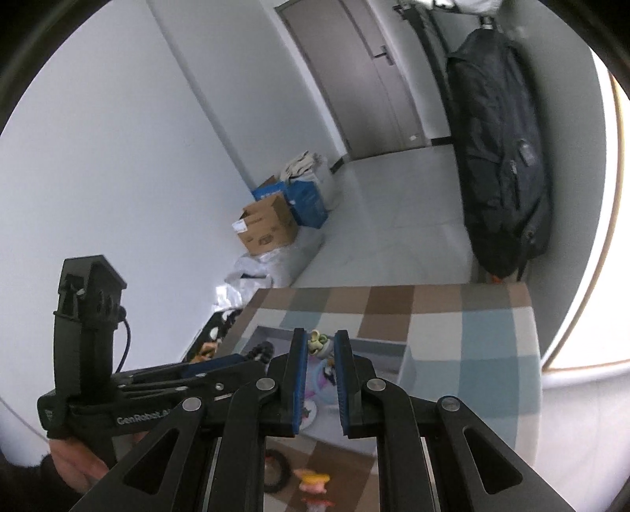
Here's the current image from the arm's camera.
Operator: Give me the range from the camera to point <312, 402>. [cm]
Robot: Approx. 23.3 centimetres.
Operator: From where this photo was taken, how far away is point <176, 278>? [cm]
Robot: Approx. 97.2 centimetres.
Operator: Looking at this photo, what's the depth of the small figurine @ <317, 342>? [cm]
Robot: Approx. 12.9 centimetres.
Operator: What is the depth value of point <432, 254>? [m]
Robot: Approx. 0.943 metres.
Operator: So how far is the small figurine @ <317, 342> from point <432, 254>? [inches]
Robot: Approx. 37.3 inches.
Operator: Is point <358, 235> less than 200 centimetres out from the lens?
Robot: Yes.
